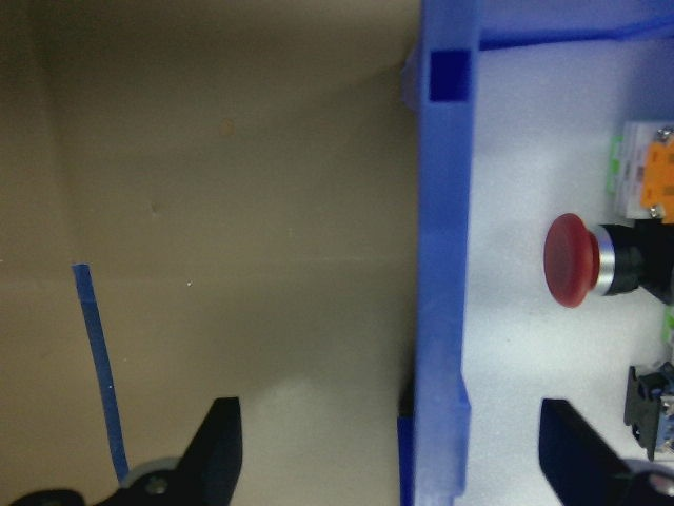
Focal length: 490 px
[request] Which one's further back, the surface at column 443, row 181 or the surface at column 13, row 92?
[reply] the surface at column 13, row 92
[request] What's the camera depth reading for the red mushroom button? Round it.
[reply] about 19 cm
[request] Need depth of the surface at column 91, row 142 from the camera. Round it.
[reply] about 25 cm
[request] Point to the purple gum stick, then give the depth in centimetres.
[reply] no purple gum stick visible
